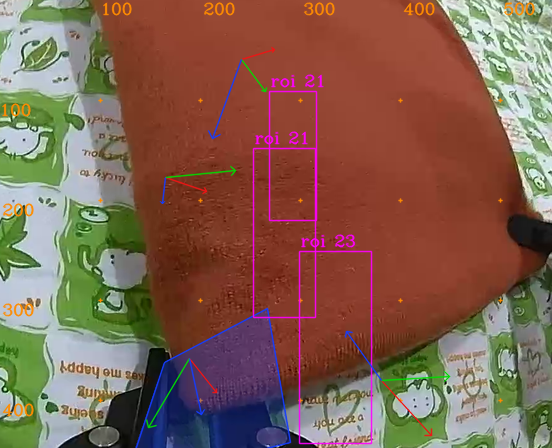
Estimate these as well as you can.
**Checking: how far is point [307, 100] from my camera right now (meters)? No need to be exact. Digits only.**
0.14

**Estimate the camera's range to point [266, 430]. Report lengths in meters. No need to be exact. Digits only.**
0.08

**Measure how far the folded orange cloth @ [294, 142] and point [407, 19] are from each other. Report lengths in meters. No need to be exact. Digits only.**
0.16

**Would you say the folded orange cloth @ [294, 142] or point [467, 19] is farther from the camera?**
point [467, 19]

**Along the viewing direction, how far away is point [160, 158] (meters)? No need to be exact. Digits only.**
0.11

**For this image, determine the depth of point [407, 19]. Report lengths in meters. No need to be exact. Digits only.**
0.22

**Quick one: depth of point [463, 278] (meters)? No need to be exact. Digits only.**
0.15

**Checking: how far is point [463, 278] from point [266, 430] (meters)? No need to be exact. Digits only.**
0.11

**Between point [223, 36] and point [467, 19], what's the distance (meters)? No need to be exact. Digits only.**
0.39

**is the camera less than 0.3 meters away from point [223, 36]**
yep

